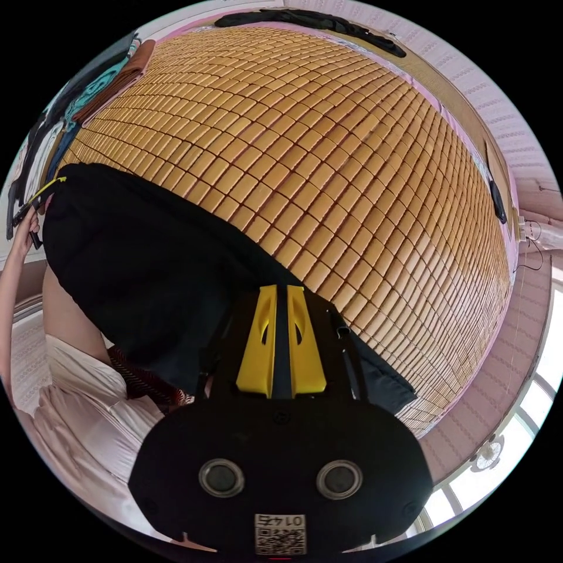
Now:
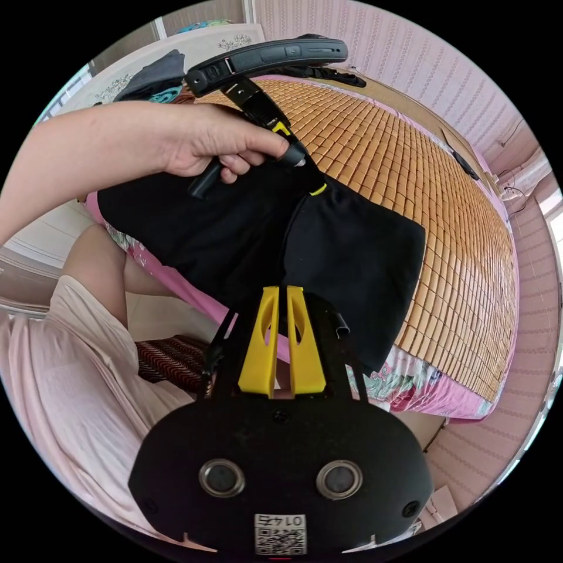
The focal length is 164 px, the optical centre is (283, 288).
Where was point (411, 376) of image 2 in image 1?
hidden
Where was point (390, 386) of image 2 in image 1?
hidden
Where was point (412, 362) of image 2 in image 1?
hidden
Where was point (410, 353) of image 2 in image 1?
hidden
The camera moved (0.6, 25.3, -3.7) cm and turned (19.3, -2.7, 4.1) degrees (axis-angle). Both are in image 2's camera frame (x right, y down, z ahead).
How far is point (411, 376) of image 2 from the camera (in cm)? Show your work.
Match in image 1: hidden, so can't triangulate
Estimated depth ≈ 18.9 cm
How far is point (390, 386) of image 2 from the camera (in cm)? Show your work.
Match in image 1: hidden, so can't triangulate
Estimated depth ≈ 19.6 cm
